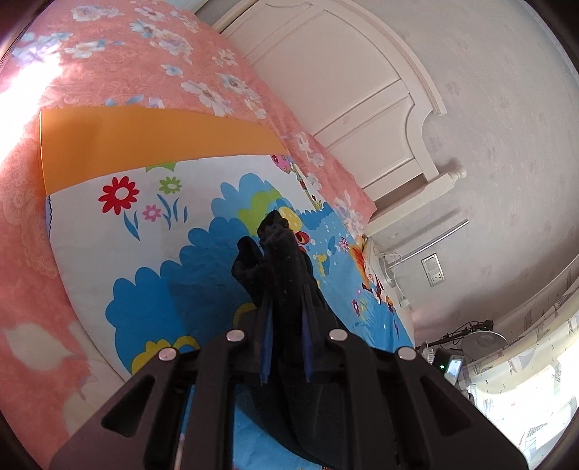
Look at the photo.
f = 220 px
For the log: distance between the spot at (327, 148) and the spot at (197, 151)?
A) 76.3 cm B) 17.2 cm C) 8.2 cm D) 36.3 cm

A

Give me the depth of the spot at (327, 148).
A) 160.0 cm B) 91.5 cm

B

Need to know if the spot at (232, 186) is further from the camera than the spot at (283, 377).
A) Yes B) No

A

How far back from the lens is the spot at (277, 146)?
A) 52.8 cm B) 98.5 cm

A

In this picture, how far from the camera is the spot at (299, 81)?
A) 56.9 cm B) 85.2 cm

B

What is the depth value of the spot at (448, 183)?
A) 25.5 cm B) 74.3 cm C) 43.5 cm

B

